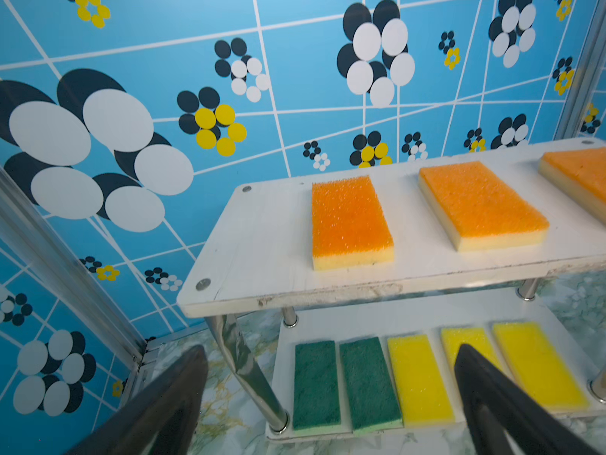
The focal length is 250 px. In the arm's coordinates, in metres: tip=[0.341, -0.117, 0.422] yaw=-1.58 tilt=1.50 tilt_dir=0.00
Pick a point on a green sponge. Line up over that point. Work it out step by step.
Green sponge: pixel (372, 399)
Spot straight below the gripper: (345, 443)
Offset right in the picture ≈ 0.025 m
Offset up in the picture ≈ 0.131 m
Picture right, in the arm's axes = (cos(yaw), sin(yaw)) = (cos(-1.58), sin(-1.58)) = (-0.009, -1.000)
Picture up, in the arm's axes = (-sin(yaw), cos(yaw)) = (1.000, -0.009)
Move = offset right × picture right + offset up × picture up = 0.025 × (-0.009, -1.000) + 0.131 × (1.000, -0.009) = (0.131, -0.026) m
Goal = tip + move = (0.341, -0.117) + (0.131, -0.026) = (0.472, -0.143) m
Length of the move = √(0.131² + (-0.026)²) = 0.134 m
Lined up already (within 0.02 m)? 0.134 ≥ 0.02, so no
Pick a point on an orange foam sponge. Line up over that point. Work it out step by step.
Orange foam sponge: pixel (352, 237)
Spot straight below the gripper: (345, 443)
Offset right in the picture ≈ 0.018 m
Offset up in the picture ≈ 0.121 m
Picture right, in the arm's axes = (cos(yaw), sin(yaw)) = (cos(-1.58), sin(-1.58)) = (-0.009, -1.000)
Picture up, in the arm's axes = (-sin(yaw), cos(yaw)) = (1.000, -0.009)
Move = offset right × picture right + offset up × picture up = 0.018 × (-0.009, -1.000) + 0.121 × (1.000, -0.009) = (0.121, -0.019) m
Goal = tip + move = (0.341, -0.117) + (0.121, -0.019) = (0.462, -0.136) m
Length of the move = √(0.121² + (-0.019)²) = 0.122 m
Lined up already (within 0.02 m)? 0.122 ≥ 0.02, so no
